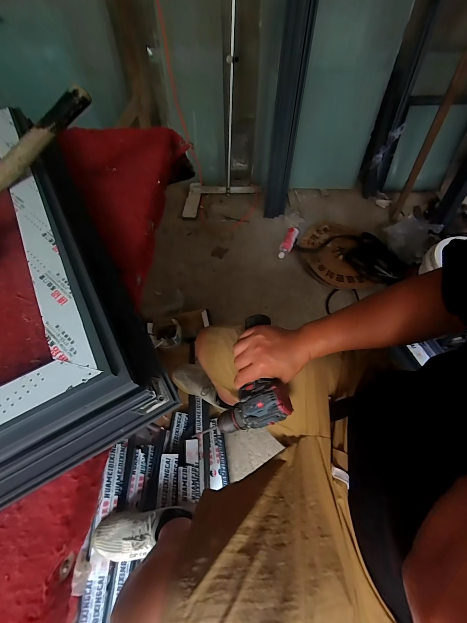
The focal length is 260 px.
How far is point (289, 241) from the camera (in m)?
1.417
